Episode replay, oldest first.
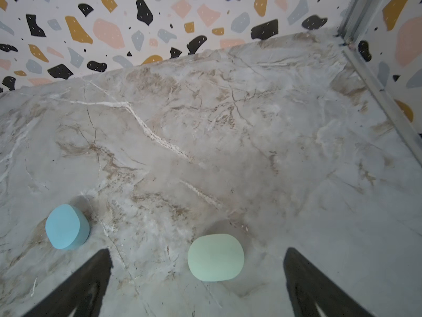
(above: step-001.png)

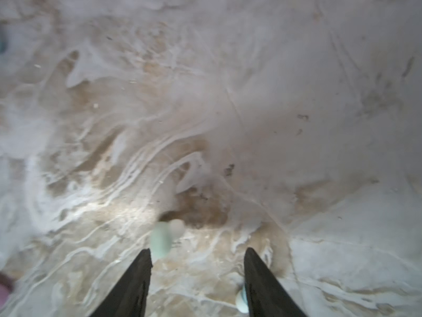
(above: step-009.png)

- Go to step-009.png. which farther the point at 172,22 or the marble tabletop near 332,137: The marble tabletop near 332,137.
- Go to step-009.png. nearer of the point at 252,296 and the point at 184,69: The point at 252,296.
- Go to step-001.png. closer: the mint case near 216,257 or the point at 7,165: The mint case near 216,257.
